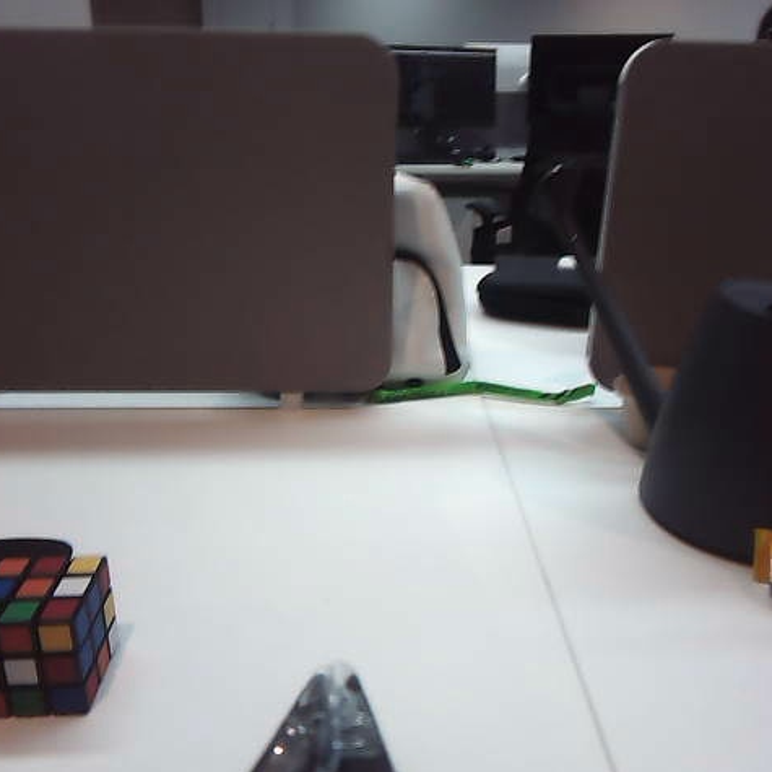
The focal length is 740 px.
Prompt: which way to nudge the arm for the cube seen at column 34, row 636, left or right
Response: left

